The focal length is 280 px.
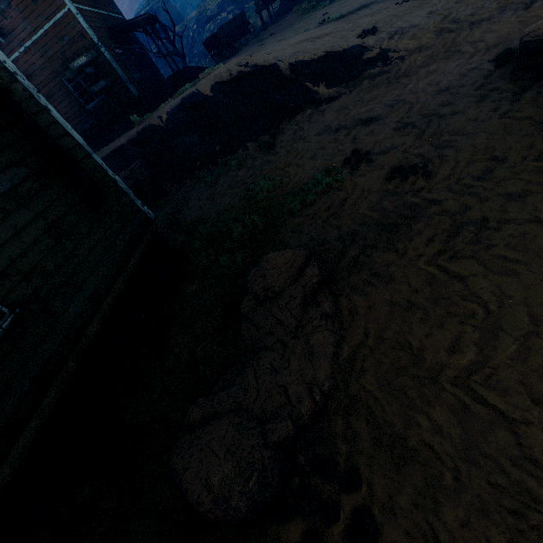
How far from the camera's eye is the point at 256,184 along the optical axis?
7.53m

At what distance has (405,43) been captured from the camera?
8.08 m

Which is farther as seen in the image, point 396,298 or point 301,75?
point 301,75

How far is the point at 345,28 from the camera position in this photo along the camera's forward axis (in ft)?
35.1

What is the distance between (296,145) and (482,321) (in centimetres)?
685

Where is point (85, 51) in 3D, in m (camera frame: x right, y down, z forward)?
(-9.08, -10.74, 13.50)

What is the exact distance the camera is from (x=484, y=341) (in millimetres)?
2484

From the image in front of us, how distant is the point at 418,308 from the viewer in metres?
2.96

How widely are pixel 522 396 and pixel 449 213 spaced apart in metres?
2.33

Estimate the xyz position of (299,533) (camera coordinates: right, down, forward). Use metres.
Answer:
(0.22, 2.05, 2.18)

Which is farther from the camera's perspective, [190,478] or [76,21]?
[76,21]

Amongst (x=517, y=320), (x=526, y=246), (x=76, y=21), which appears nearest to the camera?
(x=517, y=320)

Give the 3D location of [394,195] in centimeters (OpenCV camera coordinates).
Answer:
(195, -121, 442)

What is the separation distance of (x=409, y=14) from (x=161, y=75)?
710 inches

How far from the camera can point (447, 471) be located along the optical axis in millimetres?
2017

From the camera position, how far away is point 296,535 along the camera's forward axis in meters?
2.18

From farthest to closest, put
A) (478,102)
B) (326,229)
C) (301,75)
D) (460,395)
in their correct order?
(301,75) → (478,102) → (326,229) → (460,395)

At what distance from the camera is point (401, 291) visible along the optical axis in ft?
10.4

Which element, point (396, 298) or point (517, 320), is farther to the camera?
point (396, 298)

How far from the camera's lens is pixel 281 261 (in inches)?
157

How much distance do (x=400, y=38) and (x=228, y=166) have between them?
20.9 feet

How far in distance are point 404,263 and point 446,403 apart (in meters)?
1.65

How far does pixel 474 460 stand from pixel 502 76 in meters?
6.61
